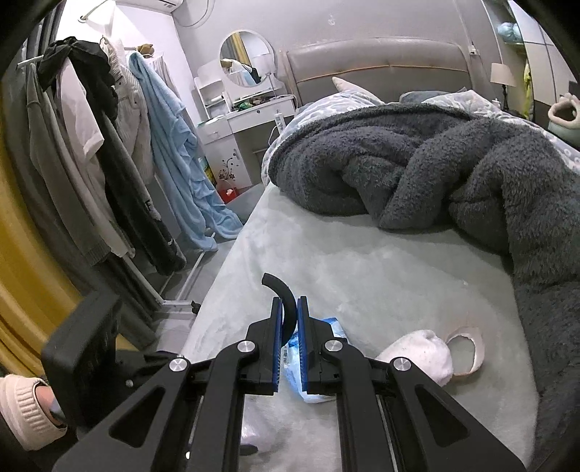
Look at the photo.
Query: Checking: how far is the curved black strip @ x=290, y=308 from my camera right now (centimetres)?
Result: 12.0 cm
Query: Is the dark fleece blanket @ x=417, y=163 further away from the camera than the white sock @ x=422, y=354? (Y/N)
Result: Y
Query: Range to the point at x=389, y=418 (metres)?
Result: 0.053 m
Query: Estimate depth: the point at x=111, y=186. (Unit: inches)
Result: 19.8 in
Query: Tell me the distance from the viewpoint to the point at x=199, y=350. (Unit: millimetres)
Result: 236 mm
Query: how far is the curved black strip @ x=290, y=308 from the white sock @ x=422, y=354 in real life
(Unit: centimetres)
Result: 9.3 cm
